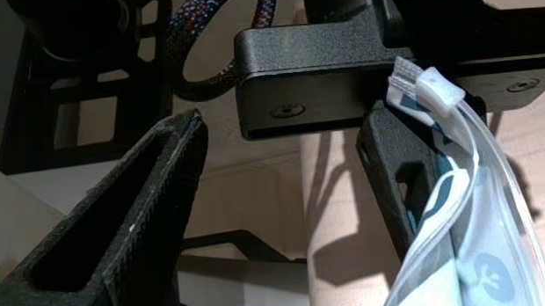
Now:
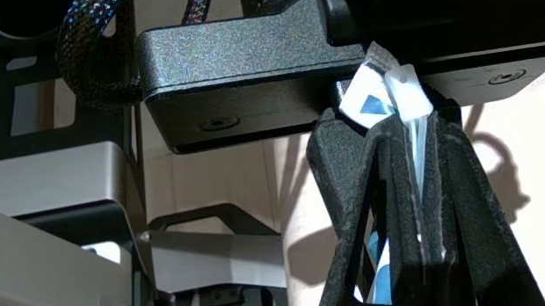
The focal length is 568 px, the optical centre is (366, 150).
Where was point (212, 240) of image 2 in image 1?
[226, 265]
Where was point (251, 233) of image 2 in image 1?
[265, 259]
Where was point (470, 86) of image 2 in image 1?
[492, 92]
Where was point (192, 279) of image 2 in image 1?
[206, 301]
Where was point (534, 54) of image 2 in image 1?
out of view
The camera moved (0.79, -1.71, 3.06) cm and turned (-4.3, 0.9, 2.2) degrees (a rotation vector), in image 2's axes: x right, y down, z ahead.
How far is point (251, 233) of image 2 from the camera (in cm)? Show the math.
In image 1: (265, 259)
Lens distortion: small
Corrected for the turn = (265, 259) rotated by (4.3, -0.9, -2.2) degrees = (260, 220)
Disparity in y = 220 - 233 = -13 px
Pixels from centre = 220 - 150 = 70 px
Depth = (focal length * move down - pixels from centre * move ahead) / disparity = (568 * (-1.71) - 70 * 3.06) / (-13) = (-971.28 - 214.2) / (-13) = -1185.48 / (-13) = 91.2 cm
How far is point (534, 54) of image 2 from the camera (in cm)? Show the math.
In image 1: out of view, so can't triangulate
Depth by eye: about 15.8 cm
